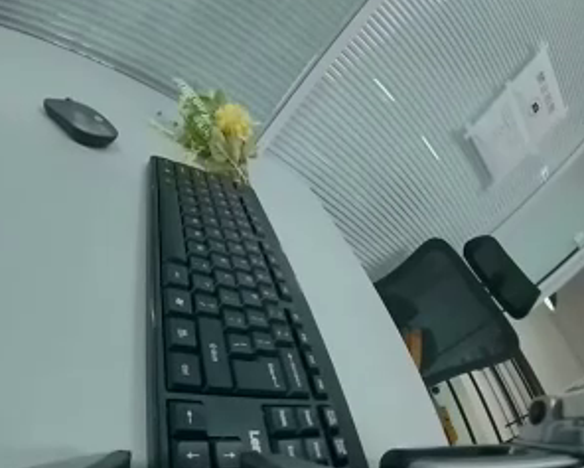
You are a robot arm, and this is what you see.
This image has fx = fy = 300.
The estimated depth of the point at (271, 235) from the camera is 30.9 cm.
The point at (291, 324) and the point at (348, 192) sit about 94.6 cm from each other.
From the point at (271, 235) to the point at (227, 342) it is 16.9 cm.
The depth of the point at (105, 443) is 8.9 cm.
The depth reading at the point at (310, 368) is 15.8 cm.
